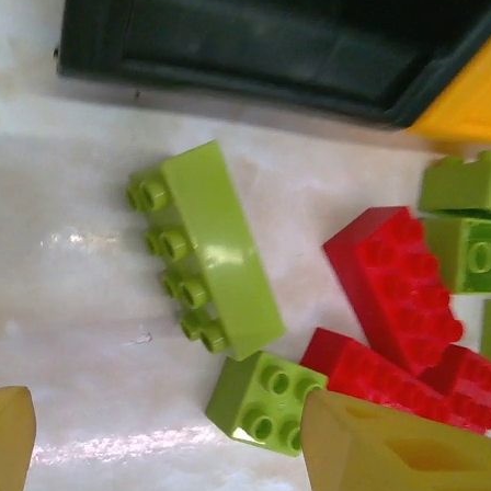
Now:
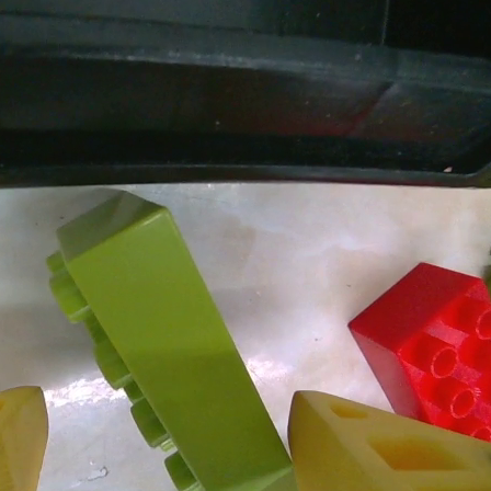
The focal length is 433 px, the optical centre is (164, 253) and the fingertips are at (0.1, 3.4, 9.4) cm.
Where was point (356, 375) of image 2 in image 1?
[330, 288]
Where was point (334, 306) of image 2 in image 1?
[311, 231]
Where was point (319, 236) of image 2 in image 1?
[299, 177]
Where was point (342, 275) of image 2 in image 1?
[315, 208]
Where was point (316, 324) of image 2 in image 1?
[299, 243]
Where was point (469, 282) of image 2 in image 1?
[401, 209]
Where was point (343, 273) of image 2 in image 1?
[316, 207]
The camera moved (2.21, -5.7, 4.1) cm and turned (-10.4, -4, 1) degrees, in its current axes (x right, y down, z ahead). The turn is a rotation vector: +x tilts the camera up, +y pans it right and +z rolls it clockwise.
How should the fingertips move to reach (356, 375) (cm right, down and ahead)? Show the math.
Same point in image 1: (330, 288)
Lens distortion: small
Without the rotation = (330, 288) rotated by (10.4, 4, -1) degrees = (366, 206)
Shift in y = 206 - 375 = -169 px
Pixels from centre = 206 - 253 = -47 px
Depth = (focal length · move down - pixels from centre · move ahead) / shift = (433 · (-5.7) - (-47) · 4.1) / (-169) = (-2468.1 - (-192.7)) / (-169) = -2275.4 / (-169) = 13.5 cm
Right of the camera = (x - centre x) · depth / focal length = (356 - 164) · 13.5 / 433 = 6.0 cm
Down from the camera = (y - centre y) · depth / focal length = (375 - 253) · 13.5 / 433 = 3.8 cm
From the fingertips = (right, down, depth) - fingertips = (6.0, 3.8, 13.5) - (0.1, 3.4, 9.4) = (5.9, 0.4, 4.1) cm
Between the fingers? no
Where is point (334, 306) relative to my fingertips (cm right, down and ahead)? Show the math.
Same point in image 1: (311, 231)
Lens distortion: small
Without the rotation = (311, 231) rotated by (10.4, 4, -1) degrees = (349, 146)
Shift in y = 146 - 306 = -160 px
Pixels from centre = 146 - 253 = -107 px
Depth = (focal length · move down - pixels from centre · move ahead) / shift = (433 · (-5.7) - (-107) · 4.1) / (-160) = (-2468.1 - (-438.7)) / (-160) = -2029.4 / (-160) = 12.7 cm
Right of the camera = (x - centre x) · depth / focal length = (334 - 164) · 12.7 / 433 = 5.0 cm
Down from the camera = (y - centre y) · depth / focal length = (306 - 253) · 12.7 / 433 = 1.6 cm
From the fingertips = (right, down, depth) - fingertips = (5.0, 1.6, 12.7) - (0.1, 3.4, 9.4) = (4.9, -1.8, 3.3) cm
Between the fingers? no
